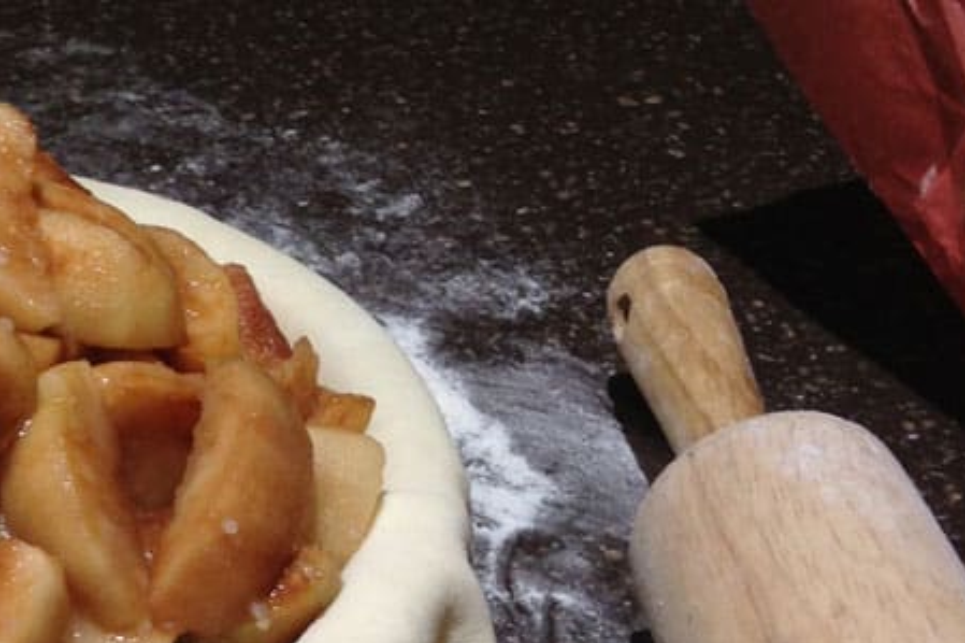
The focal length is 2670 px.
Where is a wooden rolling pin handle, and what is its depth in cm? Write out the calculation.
Position in the image: (682, 343)
Endpoints: (641, 250), (716, 429)
Span in the image = √((716 - 641)² + (429 - 250)²) = 194 px
Real span ≈ 5.3 cm
Depth = focal length · real span / span in the image = 2670 · 5.3 / 194 = 72.9 cm
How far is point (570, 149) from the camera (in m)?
0.947
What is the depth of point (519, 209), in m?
0.906
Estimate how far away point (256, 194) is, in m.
0.916
